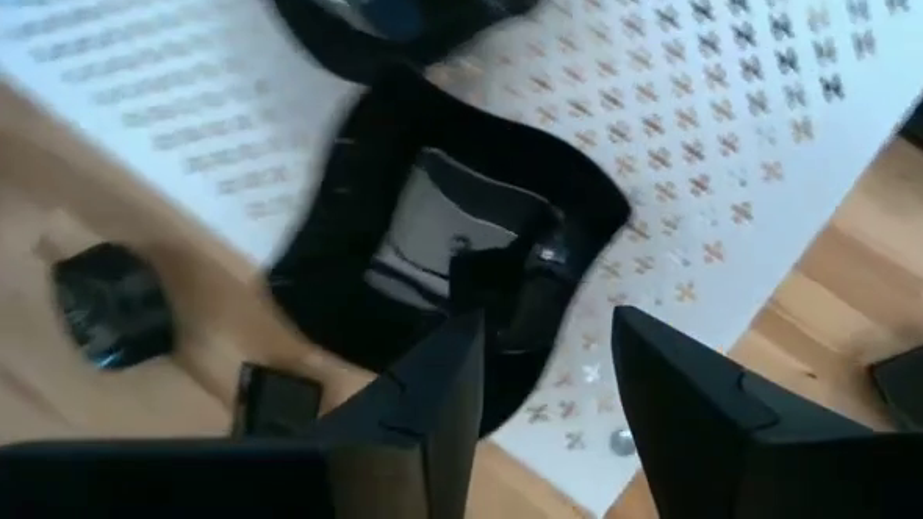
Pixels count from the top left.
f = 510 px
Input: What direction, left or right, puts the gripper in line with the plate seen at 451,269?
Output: Hmm, left.
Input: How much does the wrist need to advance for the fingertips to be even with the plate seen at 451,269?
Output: About 2.5 inches along the axis.
